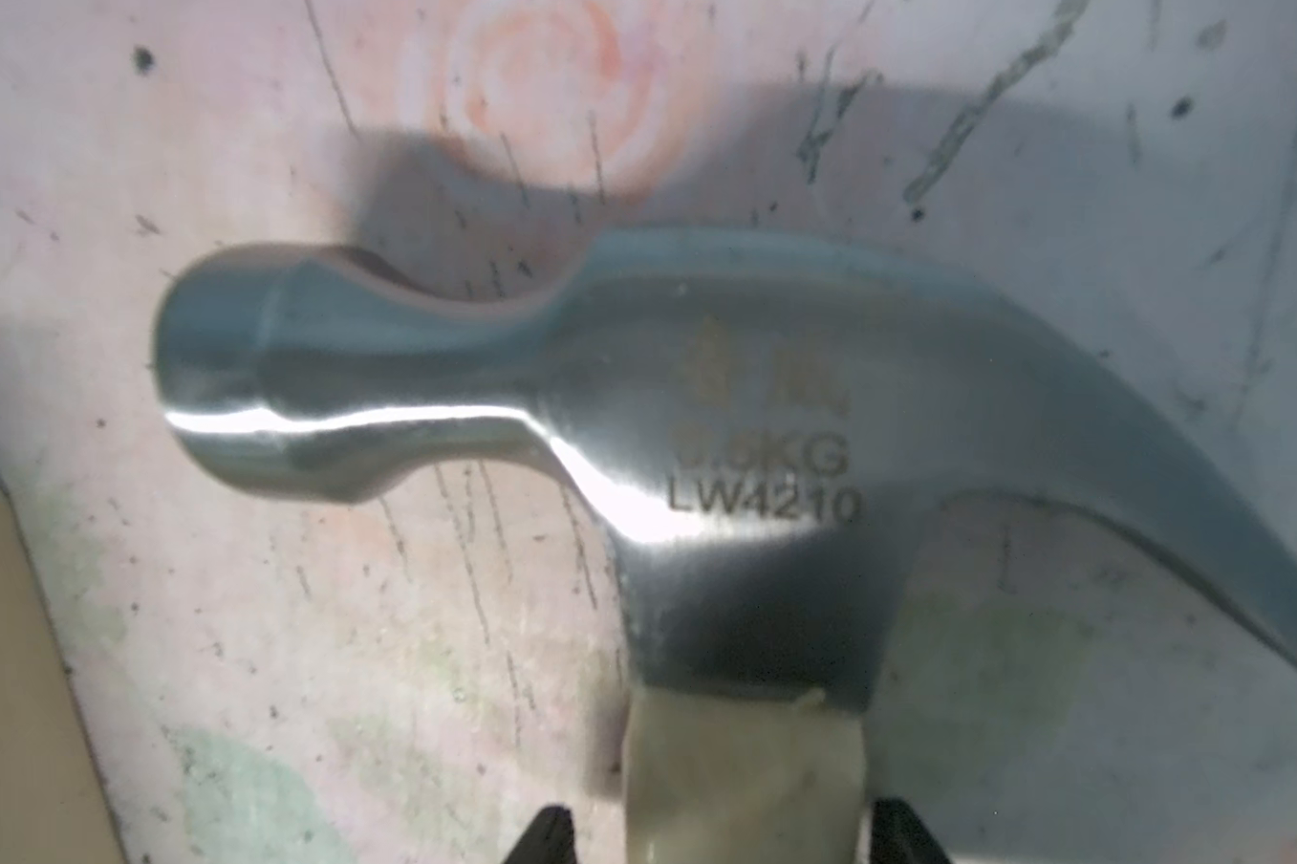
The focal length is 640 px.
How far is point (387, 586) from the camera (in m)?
0.104
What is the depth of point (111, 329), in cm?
10.2
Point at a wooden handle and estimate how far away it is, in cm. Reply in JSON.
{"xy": [714, 818], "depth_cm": 7.5}
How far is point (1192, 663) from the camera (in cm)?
8.7
